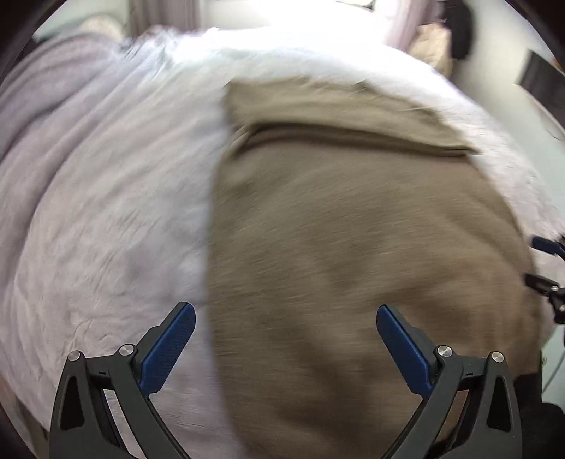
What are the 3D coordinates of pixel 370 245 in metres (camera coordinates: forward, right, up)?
(0.144, 0.060, -0.003)

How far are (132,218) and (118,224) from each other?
1.4 centimetres

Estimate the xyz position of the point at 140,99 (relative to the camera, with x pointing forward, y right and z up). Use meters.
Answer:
(0.282, -0.267, 0.266)

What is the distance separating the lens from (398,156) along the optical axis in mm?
209

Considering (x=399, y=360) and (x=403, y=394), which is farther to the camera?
(x=403, y=394)

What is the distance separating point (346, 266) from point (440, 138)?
0.992 ft

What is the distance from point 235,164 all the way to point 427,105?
1.509 ft

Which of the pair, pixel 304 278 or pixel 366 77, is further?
pixel 366 77

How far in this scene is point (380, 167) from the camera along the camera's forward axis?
196 millimetres

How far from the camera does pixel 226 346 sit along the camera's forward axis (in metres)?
0.109

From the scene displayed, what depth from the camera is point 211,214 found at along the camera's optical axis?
14.8 centimetres

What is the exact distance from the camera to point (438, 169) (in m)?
0.209

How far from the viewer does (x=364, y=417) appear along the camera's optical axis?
3.60 inches

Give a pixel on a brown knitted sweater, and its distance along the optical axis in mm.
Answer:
(353,230), 150 mm

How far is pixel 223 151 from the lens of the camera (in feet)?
0.618

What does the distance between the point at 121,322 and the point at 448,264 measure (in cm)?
24.4

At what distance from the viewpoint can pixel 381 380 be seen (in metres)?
0.102

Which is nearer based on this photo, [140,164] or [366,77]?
[140,164]
